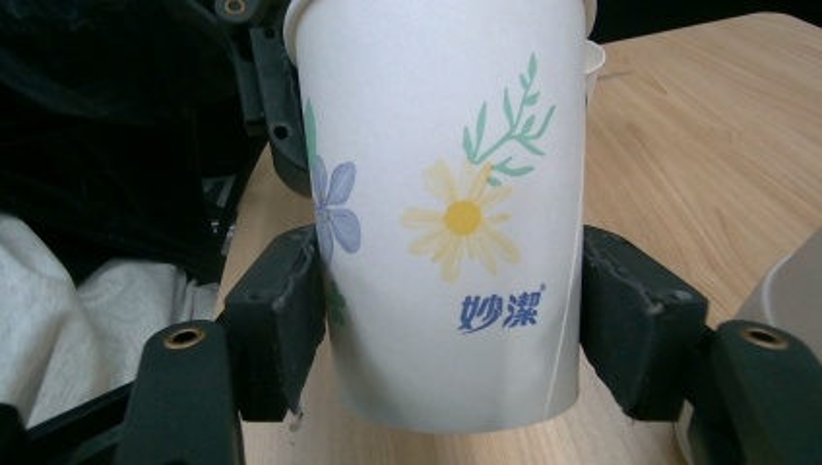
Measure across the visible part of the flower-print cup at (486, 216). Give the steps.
Actual size ≈ 5.2 cm
Endpoints: (316, 216), (580, 216)
Size in the image = 580 - 316 = 264 px
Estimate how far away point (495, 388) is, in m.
0.080
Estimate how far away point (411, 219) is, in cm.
7.5
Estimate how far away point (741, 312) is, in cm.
14.6
